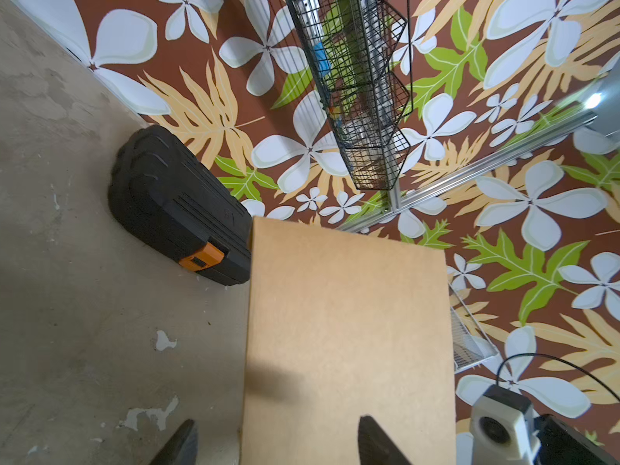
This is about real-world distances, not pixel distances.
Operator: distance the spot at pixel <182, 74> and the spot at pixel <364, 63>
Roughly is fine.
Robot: That's roughly 303 mm.
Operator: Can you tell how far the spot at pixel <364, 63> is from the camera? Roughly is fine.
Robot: Somewhere near 452 mm.
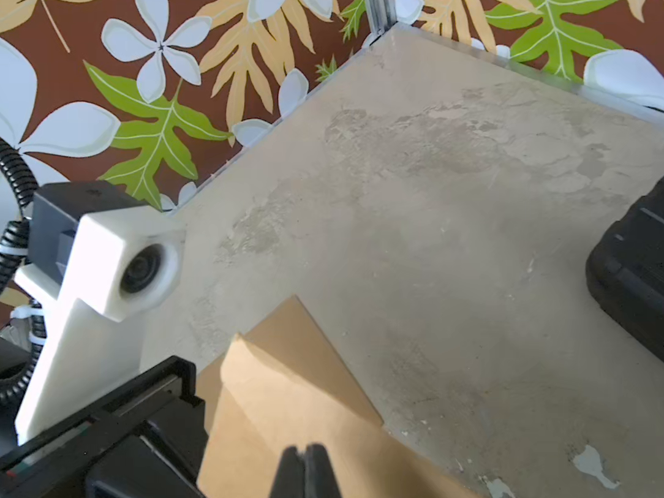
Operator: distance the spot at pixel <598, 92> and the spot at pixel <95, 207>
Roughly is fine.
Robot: That's roughly 619 mm.
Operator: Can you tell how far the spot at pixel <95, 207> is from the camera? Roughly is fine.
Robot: Somewhere near 139 mm.
